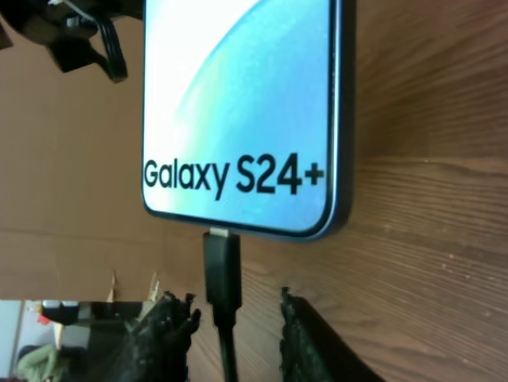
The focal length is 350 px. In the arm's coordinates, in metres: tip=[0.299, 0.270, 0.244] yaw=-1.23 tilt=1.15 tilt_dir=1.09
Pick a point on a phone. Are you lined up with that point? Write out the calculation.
Phone: pixel (250, 52)
Spot straight below the gripper: (240, 314)
Gap right in the picture ≈ 0.026 m
Gap up in the picture ≈ 0.060 m
Picture right, in the arm's axes = (cos(yaw), sin(yaw)) = (cos(-1.23), sin(-1.23)) = (0.334, -0.942)
Picture up, in the arm's axes = (-sin(yaw), cos(yaw)) = (0.942, 0.334)
Move = gap right · picture right + gap up · picture up = 0.026 · (0.334, -0.942) + 0.060 · (0.942, 0.334) = (0.065, -0.004) m
Goal = tip + move = (0.299, 0.270) + (0.065, -0.004) = (0.364, 0.266) m
Distance to move = √(0.065² + (-0.004)²) = 0.065 m
Lined up (within 0.02 m)? 0.065 ≥ 0.02, so no
